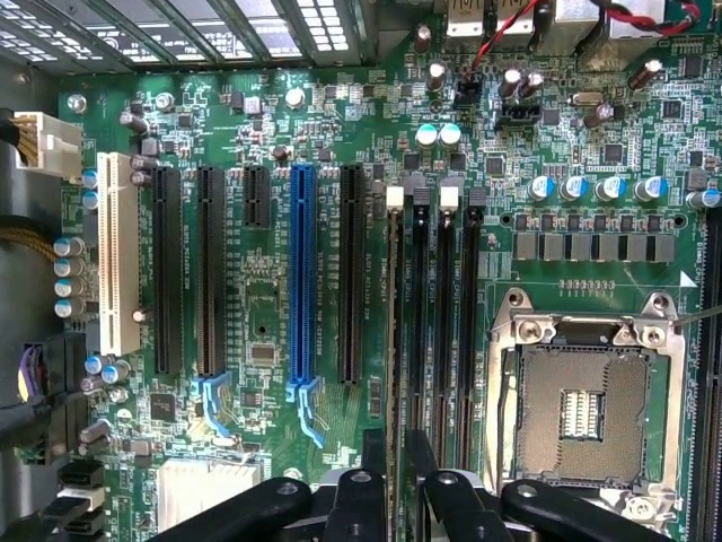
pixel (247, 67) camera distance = 18.9cm
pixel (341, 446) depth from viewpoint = 19.6cm
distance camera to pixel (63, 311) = 19.6cm
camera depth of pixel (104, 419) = 20.8cm
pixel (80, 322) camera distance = 20.6cm
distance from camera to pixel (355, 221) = 18.2cm
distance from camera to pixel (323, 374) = 19.5cm
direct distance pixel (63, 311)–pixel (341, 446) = 13.8cm
